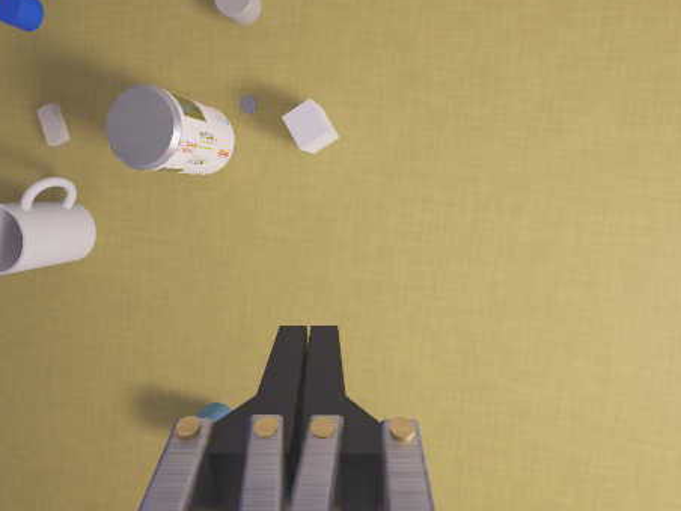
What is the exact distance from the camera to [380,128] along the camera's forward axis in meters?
0.425

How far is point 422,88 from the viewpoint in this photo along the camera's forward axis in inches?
16.16

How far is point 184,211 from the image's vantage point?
0.484 m

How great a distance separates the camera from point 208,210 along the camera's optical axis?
477mm

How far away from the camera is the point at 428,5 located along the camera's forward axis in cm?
39.7

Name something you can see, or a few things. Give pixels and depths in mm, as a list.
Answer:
- mug (41, 231): 441 mm
- block (311, 127): 392 mm
- coin (247, 104): 447 mm
- can (167, 131): 355 mm

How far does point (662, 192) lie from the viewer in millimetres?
383

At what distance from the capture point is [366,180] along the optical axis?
43.6 cm

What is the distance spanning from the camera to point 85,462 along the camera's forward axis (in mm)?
564

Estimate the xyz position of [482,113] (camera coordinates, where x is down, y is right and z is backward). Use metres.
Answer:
(-0.139, 0.137, -0.403)
